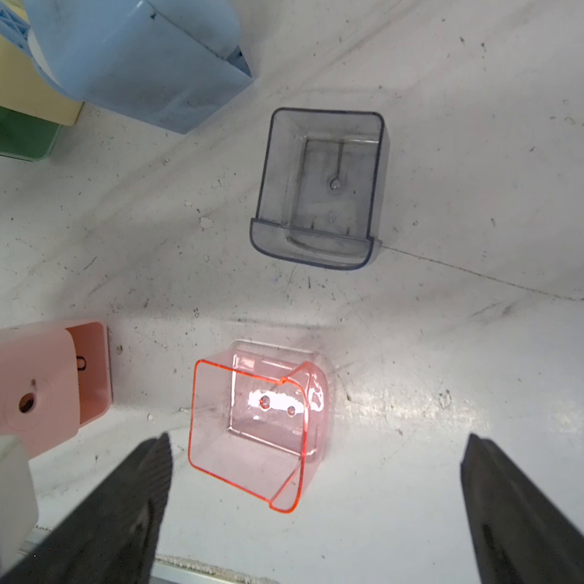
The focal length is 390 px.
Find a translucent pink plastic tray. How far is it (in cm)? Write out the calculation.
Position in the image: (262, 415)
Endpoints: (245, 491), (271, 346)
Size in pixels = sqrt((271 - 245)**2 + (491 - 346)**2) = 147 px
Actual size ~ 7.6 cm
Distance = focal length * actual size / size in pixels = 390 * 7.6 / 147 = 20.2 cm
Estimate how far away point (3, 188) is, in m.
0.271
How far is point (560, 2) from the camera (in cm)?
15.8
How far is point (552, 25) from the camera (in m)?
0.159
